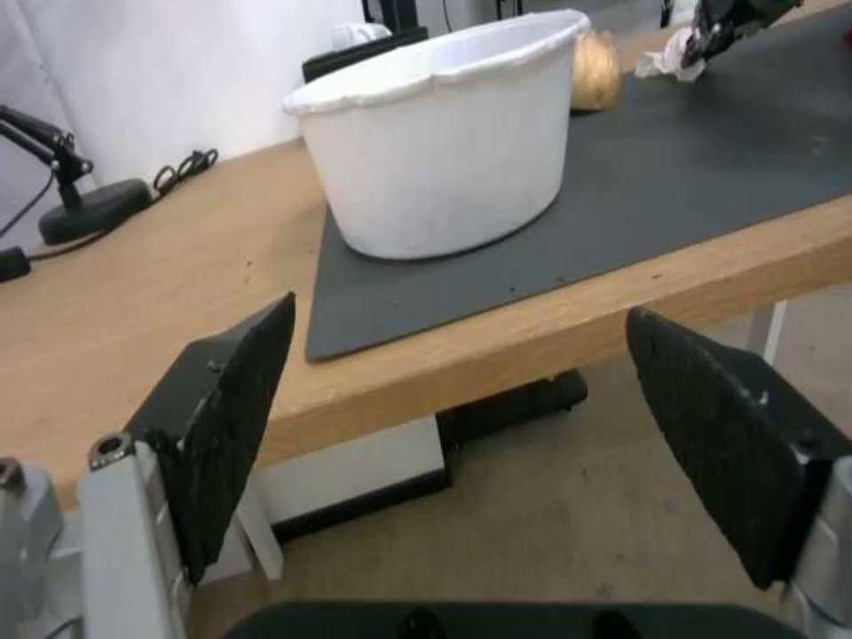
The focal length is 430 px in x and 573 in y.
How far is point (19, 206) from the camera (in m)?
0.742
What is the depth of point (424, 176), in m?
0.262
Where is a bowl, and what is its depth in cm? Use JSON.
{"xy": [444, 160], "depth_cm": 25.8}
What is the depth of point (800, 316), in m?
1.359
